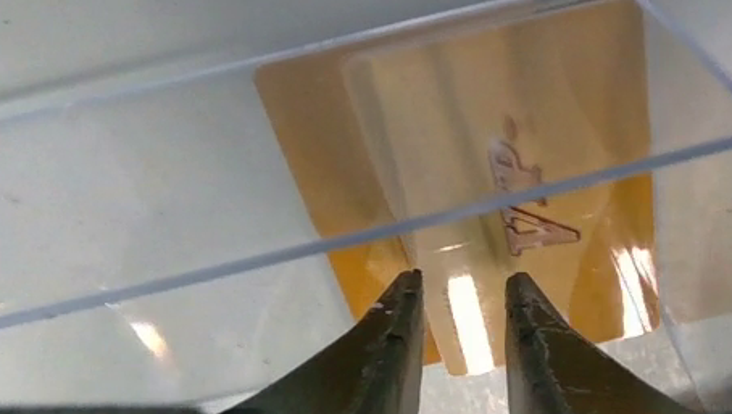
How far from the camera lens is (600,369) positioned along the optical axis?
0.087 m

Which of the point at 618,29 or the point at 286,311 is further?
the point at 286,311

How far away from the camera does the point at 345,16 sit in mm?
128

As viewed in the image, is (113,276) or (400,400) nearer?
(400,400)

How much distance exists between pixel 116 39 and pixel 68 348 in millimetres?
84

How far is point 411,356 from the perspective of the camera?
118mm

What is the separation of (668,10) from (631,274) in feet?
0.211

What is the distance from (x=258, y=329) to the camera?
17.5 centimetres

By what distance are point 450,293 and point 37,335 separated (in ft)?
0.322

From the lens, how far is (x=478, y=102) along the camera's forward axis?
133 millimetres

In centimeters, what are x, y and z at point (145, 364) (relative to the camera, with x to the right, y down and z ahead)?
(-5.4, 3.9, 18.2)

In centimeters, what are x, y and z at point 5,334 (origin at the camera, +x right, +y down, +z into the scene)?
(-8.3, 3.0, 17.6)

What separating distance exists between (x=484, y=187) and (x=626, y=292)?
5.1 centimetres

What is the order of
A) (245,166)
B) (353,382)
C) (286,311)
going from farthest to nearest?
(286,311)
(245,166)
(353,382)

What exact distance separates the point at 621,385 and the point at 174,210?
0.103m

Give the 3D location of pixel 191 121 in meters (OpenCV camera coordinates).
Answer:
(-0.033, -0.017, 0.142)

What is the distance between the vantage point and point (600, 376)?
0.086 m

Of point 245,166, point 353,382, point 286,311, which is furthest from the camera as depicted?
point 286,311

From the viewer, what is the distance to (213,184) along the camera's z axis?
0.150m

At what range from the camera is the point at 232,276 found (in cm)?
16.5

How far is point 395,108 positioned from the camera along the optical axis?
5.34 inches

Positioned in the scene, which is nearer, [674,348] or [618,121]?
[618,121]

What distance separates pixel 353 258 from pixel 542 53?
6.3 cm
